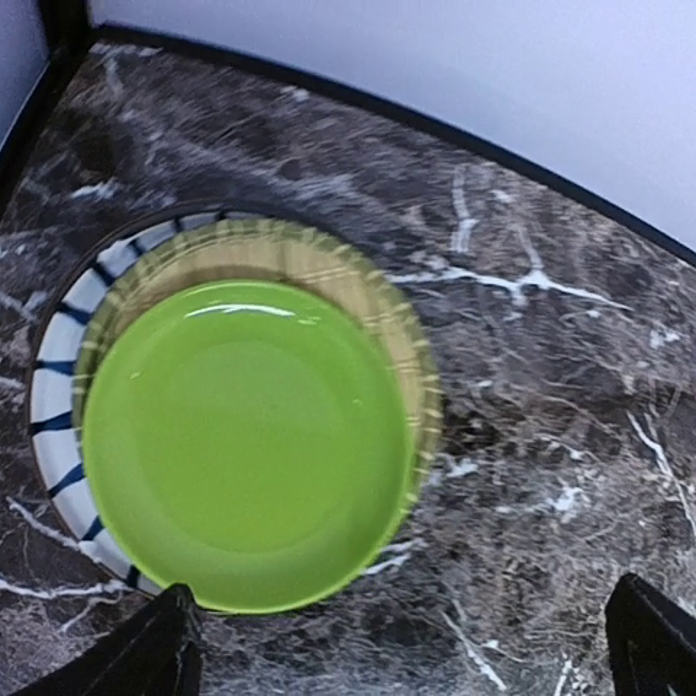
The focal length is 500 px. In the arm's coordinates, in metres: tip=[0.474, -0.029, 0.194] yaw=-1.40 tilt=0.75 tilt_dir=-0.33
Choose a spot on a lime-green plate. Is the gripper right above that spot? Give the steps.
Lime-green plate: at (250, 441)
Going straight down, the gripper lands at: (282, 530)
Offset right in the picture ≈ -0.014 m
Offset up in the picture ≈ 0.041 m
Picture right, in the arm's axes = (cos(yaw), sin(yaw)) = (cos(-1.40), sin(-1.40)) = (0.170, -0.985)
Picture up, in the arm's axes = (-sin(yaw), cos(yaw)) = (0.985, 0.170)
Move = offset right · picture right + offset up · picture up = -0.014 · (0.170, -0.985) + 0.041 · (0.985, 0.170) = (0.038, 0.021) m
Target = tip + move = (0.474, -0.029) + (0.038, 0.021) = (0.512, -0.008) m
Distance to move = √(0.038² + 0.021²) = 0.043 m
Lined up (within 0.02 m)? 0.043 ≥ 0.02, so no
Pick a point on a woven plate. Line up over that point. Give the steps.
Woven plate: at (263, 250)
Going straight down, the gripper lands at: (282, 530)
Offset right in the picture ≈ -0.013 m
Offset up in the picture ≈ 0.134 m
Picture right, in the arm's axes = (cos(yaw), sin(yaw)) = (cos(-1.40), sin(-1.40)) = (0.170, -0.985)
Picture up, in the arm's axes = (-sin(yaw), cos(yaw)) = (0.985, 0.170)
Move = offset right · picture right + offset up · picture up = -0.013 · (0.170, -0.985) + 0.134 · (0.985, 0.170) = (0.130, 0.036) m
Target = tip + move = (0.474, -0.029) + (0.130, 0.036) = (0.604, 0.007) m
Distance to move = √(0.130² + 0.036²) = 0.135 m
Lined up before the move (within 0.02 m)? 0.135 ≥ 0.02, so no
